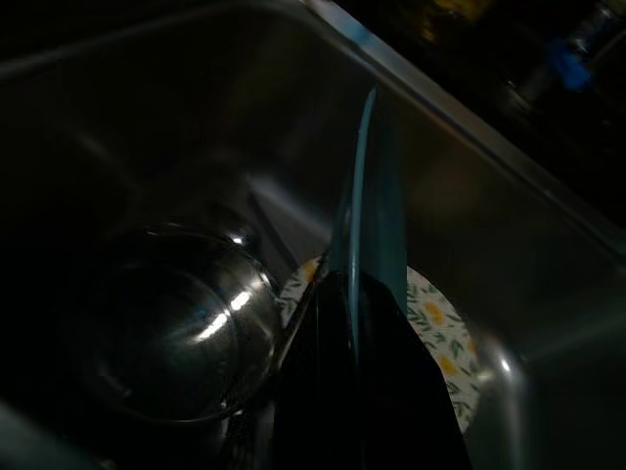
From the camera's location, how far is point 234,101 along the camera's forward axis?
1.161 feet

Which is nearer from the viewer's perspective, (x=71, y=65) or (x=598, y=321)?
(x=71, y=65)

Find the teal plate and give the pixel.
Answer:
(376, 225)

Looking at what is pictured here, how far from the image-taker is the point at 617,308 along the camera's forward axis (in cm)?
37.4

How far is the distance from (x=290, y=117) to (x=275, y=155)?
4.8 centimetres

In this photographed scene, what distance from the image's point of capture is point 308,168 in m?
0.43

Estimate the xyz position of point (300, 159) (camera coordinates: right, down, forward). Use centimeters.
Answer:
(-1.3, -7.5, 42.3)

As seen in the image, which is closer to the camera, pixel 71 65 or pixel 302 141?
pixel 71 65

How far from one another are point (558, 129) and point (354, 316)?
402 millimetres

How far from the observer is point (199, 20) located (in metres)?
0.26

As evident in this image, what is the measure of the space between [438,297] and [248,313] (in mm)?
193

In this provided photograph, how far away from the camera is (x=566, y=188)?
0.37m

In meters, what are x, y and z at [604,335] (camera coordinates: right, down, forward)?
(0.282, 0.102, 0.380)

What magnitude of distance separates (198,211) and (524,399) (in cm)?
39.5

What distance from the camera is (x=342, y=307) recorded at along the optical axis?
0.08 m

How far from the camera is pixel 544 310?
1.352 ft

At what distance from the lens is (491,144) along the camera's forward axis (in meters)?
0.37
